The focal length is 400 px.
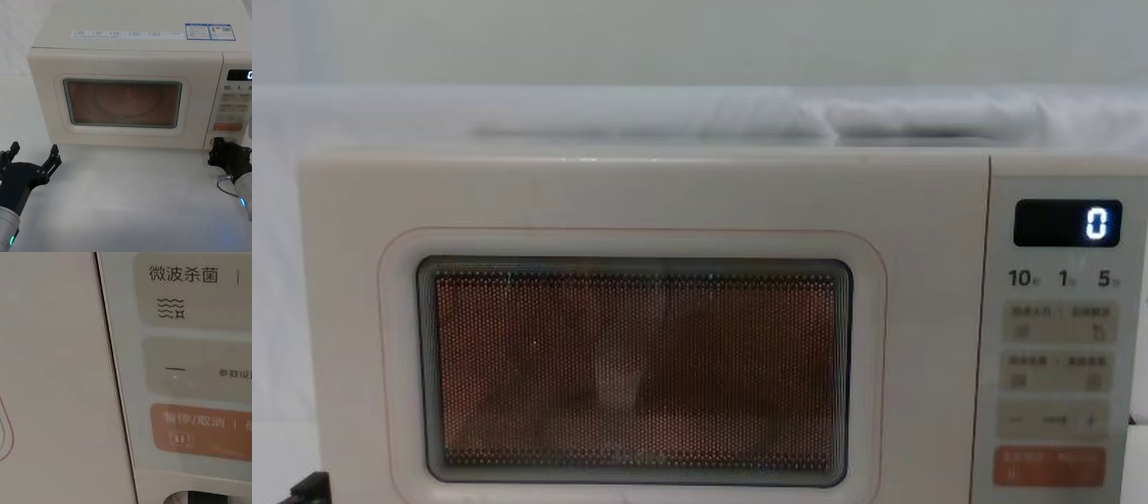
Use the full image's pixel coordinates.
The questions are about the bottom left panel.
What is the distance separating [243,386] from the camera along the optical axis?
0.402 feet

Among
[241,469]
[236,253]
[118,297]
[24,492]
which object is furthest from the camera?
[24,492]

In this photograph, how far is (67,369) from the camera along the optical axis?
145 millimetres

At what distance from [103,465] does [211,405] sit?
0.06m

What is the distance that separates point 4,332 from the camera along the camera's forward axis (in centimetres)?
14.5

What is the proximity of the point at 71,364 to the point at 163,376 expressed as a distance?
0.108 feet

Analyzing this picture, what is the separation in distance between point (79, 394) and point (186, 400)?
40 millimetres

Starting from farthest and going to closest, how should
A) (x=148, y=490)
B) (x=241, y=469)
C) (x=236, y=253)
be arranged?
(x=148, y=490)
(x=241, y=469)
(x=236, y=253)

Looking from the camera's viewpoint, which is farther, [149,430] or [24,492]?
[24,492]

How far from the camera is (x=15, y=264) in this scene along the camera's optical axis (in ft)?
0.41

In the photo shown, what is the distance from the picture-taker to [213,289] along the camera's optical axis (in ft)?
0.35

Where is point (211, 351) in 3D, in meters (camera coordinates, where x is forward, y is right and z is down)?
(0.119, 0.026, -0.008)

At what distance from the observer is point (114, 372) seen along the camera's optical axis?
0.454 feet

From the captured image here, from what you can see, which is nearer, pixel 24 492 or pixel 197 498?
pixel 197 498

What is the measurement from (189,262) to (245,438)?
0.06 metres

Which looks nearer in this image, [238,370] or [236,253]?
[236,253]

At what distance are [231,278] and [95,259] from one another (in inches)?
1.54

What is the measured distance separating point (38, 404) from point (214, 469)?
7.1 centimetres

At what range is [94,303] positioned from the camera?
12.4 cm

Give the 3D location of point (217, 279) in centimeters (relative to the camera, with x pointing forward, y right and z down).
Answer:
(10.5, 2.5, -2.6)

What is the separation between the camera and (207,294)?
109 millimetres

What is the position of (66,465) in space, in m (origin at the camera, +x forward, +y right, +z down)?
(0.177, -0.024, 0.037)

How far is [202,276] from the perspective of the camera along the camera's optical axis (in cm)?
10.6
